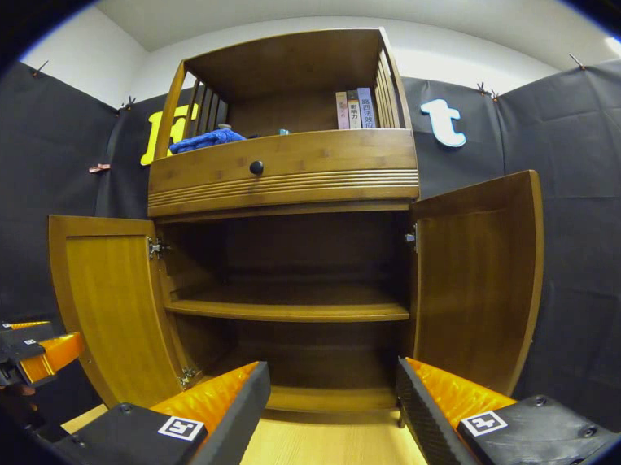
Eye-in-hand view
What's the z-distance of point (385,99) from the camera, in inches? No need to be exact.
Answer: 24 in
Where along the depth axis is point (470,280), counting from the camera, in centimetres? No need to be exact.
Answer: 25 cm
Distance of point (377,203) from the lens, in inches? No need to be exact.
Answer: 17 in
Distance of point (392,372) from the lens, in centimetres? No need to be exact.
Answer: 62 cm
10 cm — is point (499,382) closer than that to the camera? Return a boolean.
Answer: false
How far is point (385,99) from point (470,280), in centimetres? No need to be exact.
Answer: 59 cm
